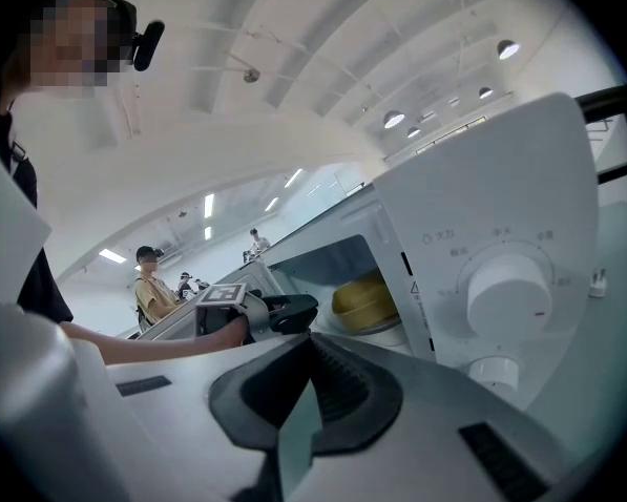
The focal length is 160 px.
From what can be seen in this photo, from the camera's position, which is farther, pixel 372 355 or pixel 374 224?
pixel 374 224

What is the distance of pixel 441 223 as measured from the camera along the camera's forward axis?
0.193ft

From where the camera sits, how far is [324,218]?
155 millimetres

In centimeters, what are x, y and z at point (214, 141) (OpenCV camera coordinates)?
(-145.7, -164.2, 186.3)

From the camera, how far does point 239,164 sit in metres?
2.063

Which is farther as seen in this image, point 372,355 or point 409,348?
point 409,348

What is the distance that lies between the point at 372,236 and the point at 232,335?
0.636 ft

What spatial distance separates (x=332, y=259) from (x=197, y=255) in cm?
560.7

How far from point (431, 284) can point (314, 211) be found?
5663 millimetres

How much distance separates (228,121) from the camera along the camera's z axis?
2.034 metres

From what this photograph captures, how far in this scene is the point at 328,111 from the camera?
330.9 centimetres

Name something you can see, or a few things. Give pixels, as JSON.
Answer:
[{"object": "food container", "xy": [363, 302]}, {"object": "control dial", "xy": [509, 289]}]

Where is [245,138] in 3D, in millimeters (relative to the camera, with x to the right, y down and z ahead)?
(-1109, -1857, 2171)

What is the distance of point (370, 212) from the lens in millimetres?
118

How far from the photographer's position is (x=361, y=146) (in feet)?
14.001

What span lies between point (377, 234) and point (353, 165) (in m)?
5.390

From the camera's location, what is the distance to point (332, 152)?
340.6cm
